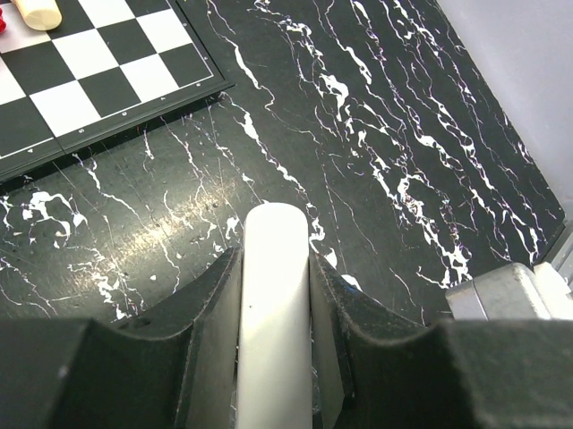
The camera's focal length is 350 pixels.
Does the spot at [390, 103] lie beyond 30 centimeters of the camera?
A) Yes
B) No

A) Yes

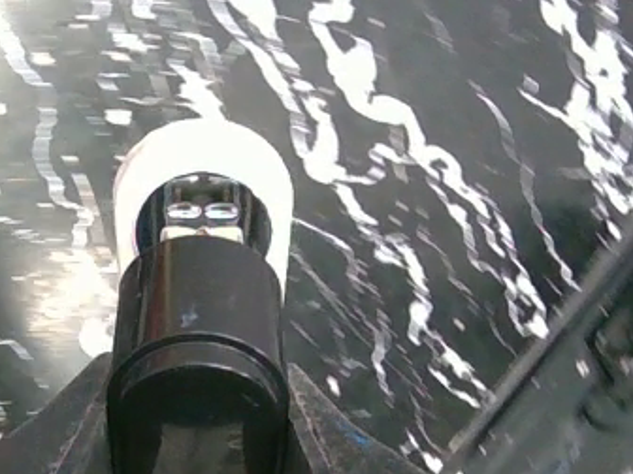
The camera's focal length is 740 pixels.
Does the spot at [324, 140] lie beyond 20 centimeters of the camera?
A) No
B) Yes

B) Yes

